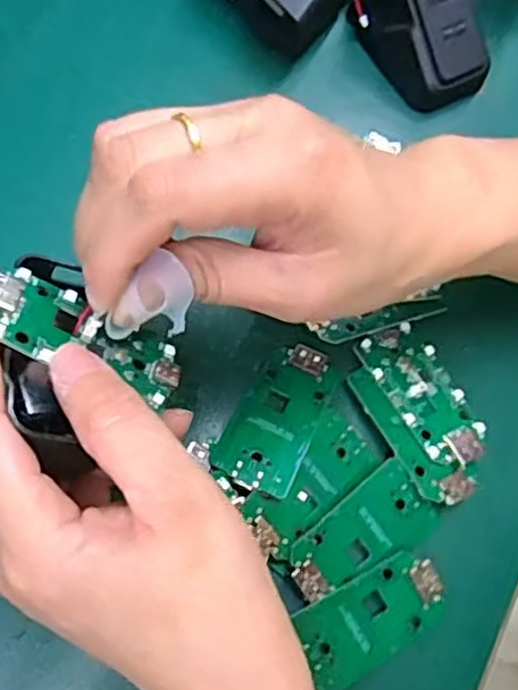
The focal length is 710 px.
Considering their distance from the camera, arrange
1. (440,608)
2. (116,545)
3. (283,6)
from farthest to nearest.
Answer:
1. (283,6)
2. (440,608)
3. (116,545)

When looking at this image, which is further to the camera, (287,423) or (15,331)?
(287,423)

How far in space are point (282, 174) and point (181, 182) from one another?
26 mm

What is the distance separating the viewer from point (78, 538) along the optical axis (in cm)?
16.8

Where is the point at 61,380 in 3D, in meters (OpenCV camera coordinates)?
(-0.054, 0.010, 0.188)

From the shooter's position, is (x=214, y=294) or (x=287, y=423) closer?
(x=214, y=294)

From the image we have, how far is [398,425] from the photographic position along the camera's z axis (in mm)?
297

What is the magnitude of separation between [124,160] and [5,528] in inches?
3.88

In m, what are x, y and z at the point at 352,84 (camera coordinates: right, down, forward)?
(0.043, -0.125, 0.362)

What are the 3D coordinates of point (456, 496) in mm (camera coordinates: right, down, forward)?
(75, 60, 293)

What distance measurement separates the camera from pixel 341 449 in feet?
0.95

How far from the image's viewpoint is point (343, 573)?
0.900 feet

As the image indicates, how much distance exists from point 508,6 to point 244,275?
0.26 meters

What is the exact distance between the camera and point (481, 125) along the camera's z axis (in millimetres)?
367

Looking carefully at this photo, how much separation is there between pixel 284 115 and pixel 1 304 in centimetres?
9.3

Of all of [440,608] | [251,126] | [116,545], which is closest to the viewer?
[116,545]

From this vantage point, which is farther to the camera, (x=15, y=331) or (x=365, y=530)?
(x=365, y=530)

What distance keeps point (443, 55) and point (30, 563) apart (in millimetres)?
292

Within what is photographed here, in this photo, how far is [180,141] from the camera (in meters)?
0.19

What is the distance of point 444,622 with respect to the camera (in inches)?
10.96

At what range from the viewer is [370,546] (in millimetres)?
281

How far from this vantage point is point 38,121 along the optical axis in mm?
319
